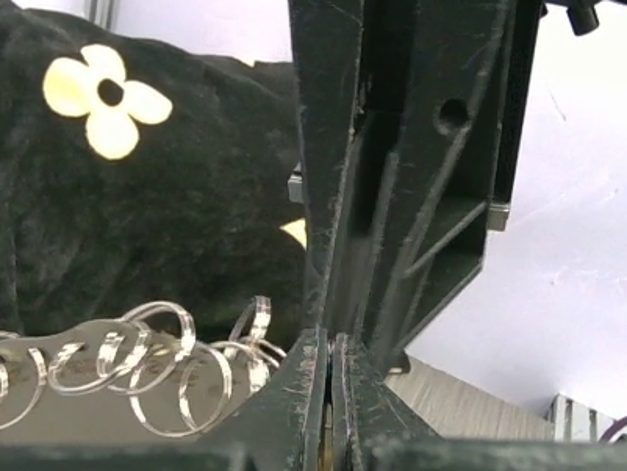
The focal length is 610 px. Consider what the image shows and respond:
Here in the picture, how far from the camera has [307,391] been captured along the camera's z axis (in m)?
0.10

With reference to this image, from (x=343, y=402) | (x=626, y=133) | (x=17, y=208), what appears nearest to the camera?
(x=343, y=402)

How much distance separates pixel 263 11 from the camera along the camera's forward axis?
2.482ft

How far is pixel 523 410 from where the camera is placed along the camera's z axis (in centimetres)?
68.5

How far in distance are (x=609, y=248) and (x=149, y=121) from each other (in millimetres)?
506

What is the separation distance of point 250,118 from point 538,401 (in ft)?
1.64

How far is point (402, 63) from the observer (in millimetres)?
164

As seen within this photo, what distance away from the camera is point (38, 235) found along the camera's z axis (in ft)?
1.49

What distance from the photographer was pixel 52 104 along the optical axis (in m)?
0.47

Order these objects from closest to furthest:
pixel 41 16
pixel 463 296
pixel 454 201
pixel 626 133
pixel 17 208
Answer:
pixel 454 201 → pixel 17 208 → pixel 41 16 → pixel 626 133 → pixel 463 296

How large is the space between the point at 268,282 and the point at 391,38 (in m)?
0.44

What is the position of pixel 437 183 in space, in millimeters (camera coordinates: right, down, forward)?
(32, -13, 160)

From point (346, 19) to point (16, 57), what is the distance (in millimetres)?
388

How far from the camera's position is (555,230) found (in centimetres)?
69.1

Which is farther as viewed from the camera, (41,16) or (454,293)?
(41,16)

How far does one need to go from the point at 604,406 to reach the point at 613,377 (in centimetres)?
4.0

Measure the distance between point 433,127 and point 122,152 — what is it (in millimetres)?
385

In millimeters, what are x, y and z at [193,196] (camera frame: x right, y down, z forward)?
(-102, -33, 530)

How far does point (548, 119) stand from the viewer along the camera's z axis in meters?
0.66

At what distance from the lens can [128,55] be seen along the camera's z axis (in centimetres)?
54.4

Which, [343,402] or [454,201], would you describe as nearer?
[343,402]

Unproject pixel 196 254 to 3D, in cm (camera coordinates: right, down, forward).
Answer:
(-10.2, 1.7, 53.9)

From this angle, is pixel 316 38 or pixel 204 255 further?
pixel 204 255
